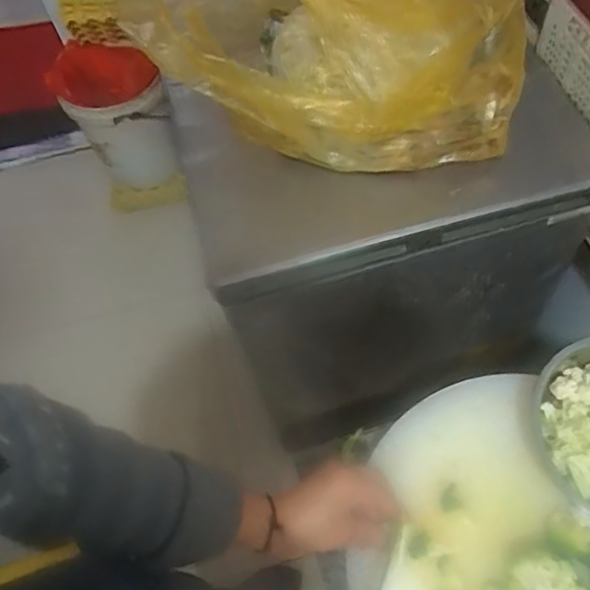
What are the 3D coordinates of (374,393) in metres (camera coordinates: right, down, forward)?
(0.168, 0.205, 1.182)

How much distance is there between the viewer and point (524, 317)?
1068 mm

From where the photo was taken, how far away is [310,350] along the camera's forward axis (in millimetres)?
921

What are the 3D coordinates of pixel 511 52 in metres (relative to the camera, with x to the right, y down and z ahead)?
(0.283, -0.316, 0.733)

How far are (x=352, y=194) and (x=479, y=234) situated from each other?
0.622 ft

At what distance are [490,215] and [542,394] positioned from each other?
297 mm

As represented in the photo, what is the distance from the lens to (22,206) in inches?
77.62

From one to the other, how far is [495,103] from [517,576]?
0.544m

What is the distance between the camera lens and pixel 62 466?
1.295 feet

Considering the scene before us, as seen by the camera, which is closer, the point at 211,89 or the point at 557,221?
the point at 211,89

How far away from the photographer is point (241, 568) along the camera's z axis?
1.325 meters

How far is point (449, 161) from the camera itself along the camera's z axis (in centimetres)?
77.4

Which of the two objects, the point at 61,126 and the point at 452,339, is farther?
the point at 61,126

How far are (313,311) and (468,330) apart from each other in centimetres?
38.8

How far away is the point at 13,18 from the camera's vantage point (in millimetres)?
2327

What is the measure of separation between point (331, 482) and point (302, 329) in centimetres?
37.5

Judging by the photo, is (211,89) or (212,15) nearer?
(211,89)

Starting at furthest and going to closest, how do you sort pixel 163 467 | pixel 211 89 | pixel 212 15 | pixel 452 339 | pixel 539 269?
pixel 452 339
pixel 539 269
pixel 212 15
pixel 211 89
pixel 163 467

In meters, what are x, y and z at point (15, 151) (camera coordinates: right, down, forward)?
(-0.938, -0.481, 1.979)

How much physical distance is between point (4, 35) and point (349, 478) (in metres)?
2.535

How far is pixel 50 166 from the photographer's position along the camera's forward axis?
198.4cm

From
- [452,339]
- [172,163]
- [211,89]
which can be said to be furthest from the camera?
[172,163]

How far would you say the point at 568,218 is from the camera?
82.4 centimetres
